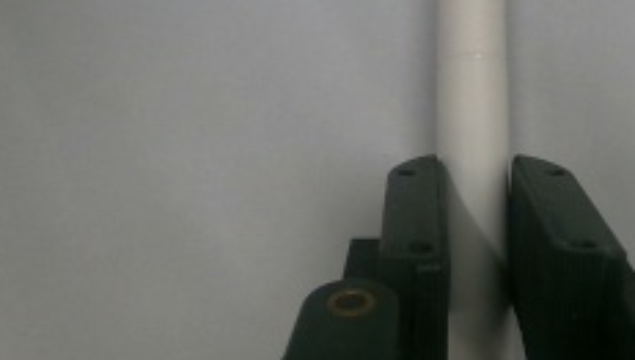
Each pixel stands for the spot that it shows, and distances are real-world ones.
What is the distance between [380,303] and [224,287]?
54 mm

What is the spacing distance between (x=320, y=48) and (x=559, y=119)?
0.05 m

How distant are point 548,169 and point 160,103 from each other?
7.6cm

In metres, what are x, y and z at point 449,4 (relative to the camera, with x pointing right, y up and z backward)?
(0.021, 0.028, -0.091)

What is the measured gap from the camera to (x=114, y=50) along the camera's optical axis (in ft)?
0.41

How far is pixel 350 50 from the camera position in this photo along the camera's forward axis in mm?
120

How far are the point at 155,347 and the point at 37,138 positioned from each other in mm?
47

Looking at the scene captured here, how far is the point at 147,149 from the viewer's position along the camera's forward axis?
4.76 inches

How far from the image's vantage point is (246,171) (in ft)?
0.39

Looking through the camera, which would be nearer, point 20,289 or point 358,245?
point 358,245

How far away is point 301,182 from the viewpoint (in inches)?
4.56

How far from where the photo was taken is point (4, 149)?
125 mm

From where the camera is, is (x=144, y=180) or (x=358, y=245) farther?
(x=144, y=180)

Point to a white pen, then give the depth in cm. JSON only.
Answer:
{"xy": [476, 70], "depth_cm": 8.7}

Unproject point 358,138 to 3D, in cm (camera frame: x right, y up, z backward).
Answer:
(0.8, 0.8, -11.6)

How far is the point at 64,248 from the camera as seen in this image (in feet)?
0.39

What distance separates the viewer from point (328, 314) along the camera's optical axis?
6.5cm
